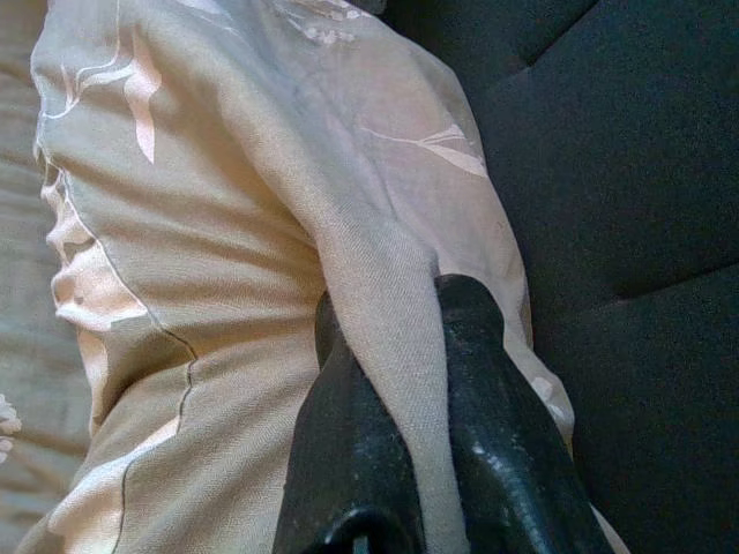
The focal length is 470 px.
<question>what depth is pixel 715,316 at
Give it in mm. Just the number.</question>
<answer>316</answer>
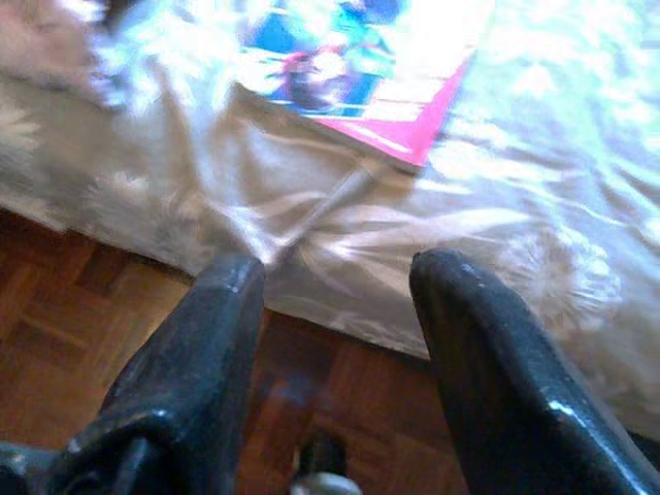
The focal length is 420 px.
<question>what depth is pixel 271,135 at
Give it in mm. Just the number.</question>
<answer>313</answer>
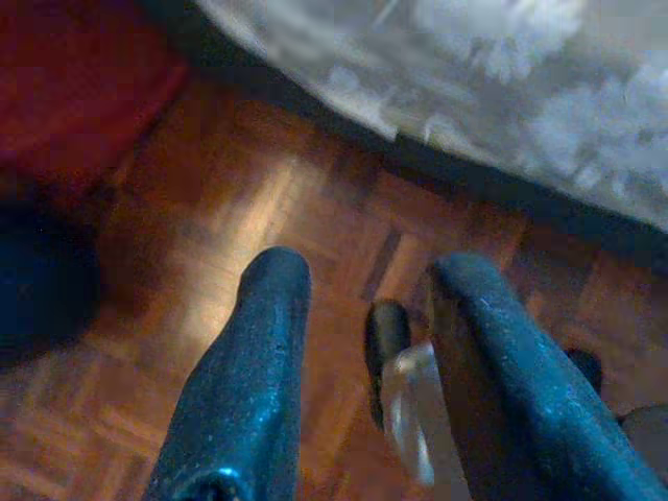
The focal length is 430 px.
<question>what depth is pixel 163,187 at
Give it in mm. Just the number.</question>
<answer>687</answer>
